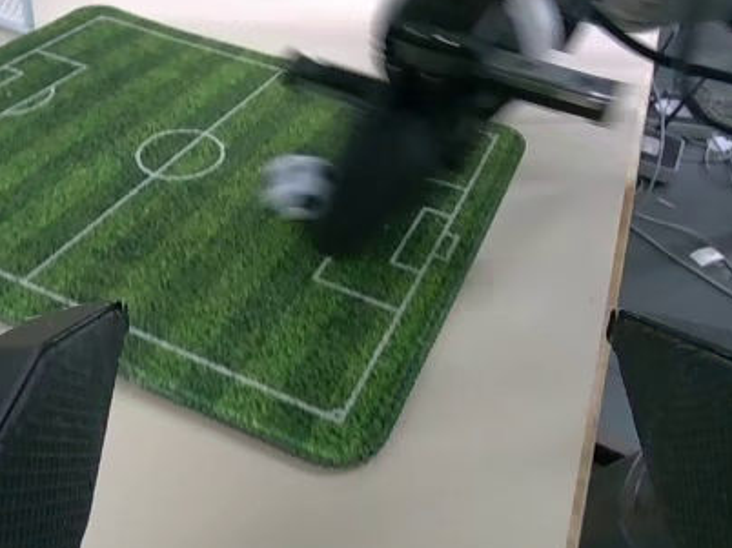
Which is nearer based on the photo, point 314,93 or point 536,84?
point 536,84

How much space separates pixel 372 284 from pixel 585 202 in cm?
10.9

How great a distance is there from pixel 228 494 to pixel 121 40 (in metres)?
0.254

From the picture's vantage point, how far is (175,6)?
15.15 inches

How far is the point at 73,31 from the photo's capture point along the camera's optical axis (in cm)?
33.9

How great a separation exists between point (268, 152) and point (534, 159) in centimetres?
11.4

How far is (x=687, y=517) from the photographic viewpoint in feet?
0.281

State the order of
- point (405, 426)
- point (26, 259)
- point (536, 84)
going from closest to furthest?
1. point (405, 426)
2. point (26, 259)
3. point (536, 84)

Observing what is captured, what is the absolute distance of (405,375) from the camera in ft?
0.659

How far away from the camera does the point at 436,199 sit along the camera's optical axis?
10.74 inches

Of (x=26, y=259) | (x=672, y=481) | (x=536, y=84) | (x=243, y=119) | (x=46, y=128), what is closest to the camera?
(x=672, y=481)

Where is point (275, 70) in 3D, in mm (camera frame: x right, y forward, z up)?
(-43, 338, 96)

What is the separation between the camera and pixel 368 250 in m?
0.242

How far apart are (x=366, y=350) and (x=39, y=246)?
0.108 metres

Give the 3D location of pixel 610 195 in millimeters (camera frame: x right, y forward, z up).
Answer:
(99, 298, 32)

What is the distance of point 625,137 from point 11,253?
268 millimetres

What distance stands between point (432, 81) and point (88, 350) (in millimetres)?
197

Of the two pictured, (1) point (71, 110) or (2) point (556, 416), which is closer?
(2) point (556, 416)

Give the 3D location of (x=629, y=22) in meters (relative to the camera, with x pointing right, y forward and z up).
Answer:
(0.114, 0.322, 0.110)

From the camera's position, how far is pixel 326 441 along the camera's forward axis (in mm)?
180

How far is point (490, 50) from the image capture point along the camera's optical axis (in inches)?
9.76

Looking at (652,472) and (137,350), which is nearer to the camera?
(652,472)

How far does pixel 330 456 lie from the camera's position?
0.176m
